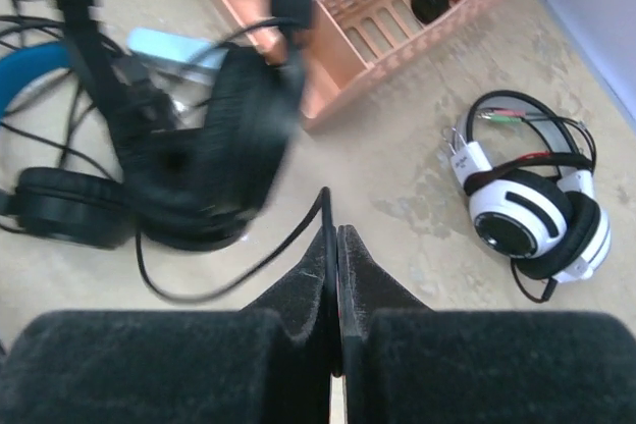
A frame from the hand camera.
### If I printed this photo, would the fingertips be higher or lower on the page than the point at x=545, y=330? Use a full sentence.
The fingertips are higher in the photo.

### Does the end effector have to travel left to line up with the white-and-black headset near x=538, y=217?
no

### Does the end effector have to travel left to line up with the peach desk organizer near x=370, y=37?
no

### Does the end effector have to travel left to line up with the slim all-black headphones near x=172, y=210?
yes

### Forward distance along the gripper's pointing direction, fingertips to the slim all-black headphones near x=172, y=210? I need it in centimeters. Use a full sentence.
In the gripper's forward direction, the gap from the tips to the slim all-black headphones near x=172, y=210 measures 3.5 cm.

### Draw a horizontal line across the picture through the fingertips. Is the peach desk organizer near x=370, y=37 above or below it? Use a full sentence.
In the picture, the peach desk organizer near x=370, y=37 is above the fingertips.

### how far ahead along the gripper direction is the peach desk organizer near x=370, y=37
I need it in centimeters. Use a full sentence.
Along where the gripper points, the separation between its tips and the peach desk organizer near x=370, y=37 is 37.3 cm.

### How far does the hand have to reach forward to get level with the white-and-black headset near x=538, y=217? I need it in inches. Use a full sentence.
Along the tool axis, the white-and-black headset near x=538, y=217 sits beyond the tool tip by 6.1 in.

